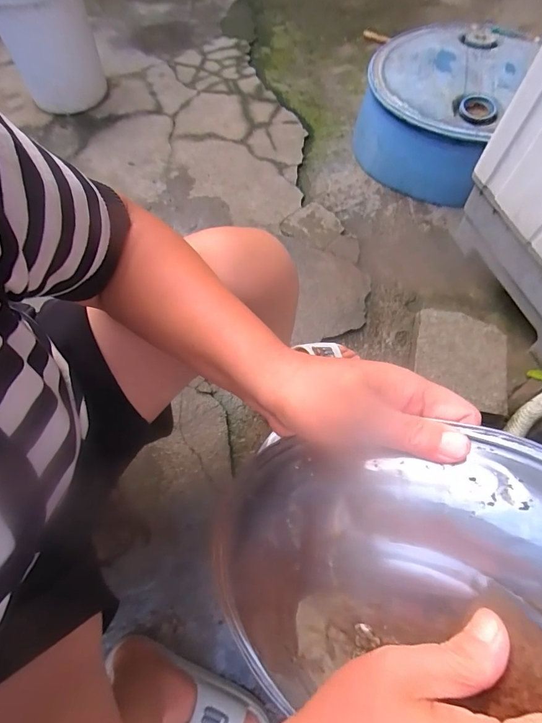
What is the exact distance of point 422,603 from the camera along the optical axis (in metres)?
0.238

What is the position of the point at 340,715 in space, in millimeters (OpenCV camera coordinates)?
(32, 165, 183)

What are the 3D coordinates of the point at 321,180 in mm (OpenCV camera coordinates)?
(151, -558, 1142)

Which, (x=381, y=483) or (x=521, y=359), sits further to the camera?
(x=521, y=359)

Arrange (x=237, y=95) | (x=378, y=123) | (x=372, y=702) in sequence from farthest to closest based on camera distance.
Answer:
(x=237, y=95) > (x=378, y=123) > (x=372, y=702)

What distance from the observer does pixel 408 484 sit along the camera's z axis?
0.234 meters

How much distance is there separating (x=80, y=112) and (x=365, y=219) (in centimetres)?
102.0

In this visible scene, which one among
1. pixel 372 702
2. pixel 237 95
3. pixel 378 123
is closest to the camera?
pixel 372 702

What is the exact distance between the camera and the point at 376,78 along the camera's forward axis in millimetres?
1051

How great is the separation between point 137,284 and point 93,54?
128.5cm

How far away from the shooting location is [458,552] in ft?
0.732

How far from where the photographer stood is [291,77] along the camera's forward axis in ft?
4.438

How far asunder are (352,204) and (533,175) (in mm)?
463

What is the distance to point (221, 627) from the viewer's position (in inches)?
26.73

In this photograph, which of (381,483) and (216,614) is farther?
(216,614)

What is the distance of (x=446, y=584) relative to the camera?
22.9 cm

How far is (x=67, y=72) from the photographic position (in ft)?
3.502

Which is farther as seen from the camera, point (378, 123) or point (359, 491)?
point (378, 123)

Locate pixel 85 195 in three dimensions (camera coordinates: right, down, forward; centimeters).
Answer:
(-13.4, -12.0, 25.4)

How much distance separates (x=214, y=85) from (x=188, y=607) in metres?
1.570

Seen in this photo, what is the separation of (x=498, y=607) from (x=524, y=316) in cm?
85.3

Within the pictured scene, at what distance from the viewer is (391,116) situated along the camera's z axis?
104.0cm

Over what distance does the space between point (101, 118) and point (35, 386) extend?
4.562ft
